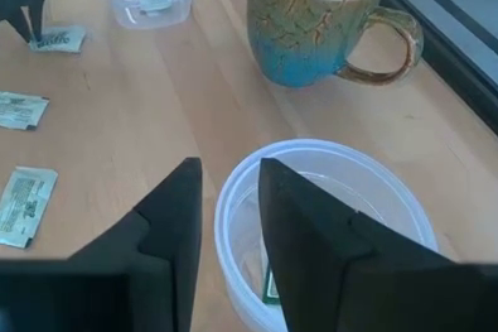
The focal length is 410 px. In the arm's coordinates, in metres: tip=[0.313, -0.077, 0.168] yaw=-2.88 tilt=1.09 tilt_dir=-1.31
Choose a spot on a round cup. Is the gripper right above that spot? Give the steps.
Round cup: at (371, 188)
Going straight down, the gripper lands: below the image
Gap right in the image ≈ 0.090 m
Gap up in the image ≈ 0.063 m
Image right, in the arm's axes = (cos(yaw), sin(yaw)) = (cos(-2.88), sin(-2.88)) = (-0.966, -0.259)
Image up, in the arm's axes = (-sin(yaw), cos(yaw)) = (0.259, -0.966)
Move = gap right × image right + gap up × image up = 0.090 × (-0.966, -0.259) + 0.063 × (0.259, -0.966) = (-0.071, -0.084) m
New position = tip + move = (0.313, -0.077) + (-0.071, -0.084) = (0.242, -0.161) m
Length of the move = √((-0.071)² + (-0.084)²) = 0.110 m
Lined up (within 0.02 m)? 0.110 ≥ 0.02, so no
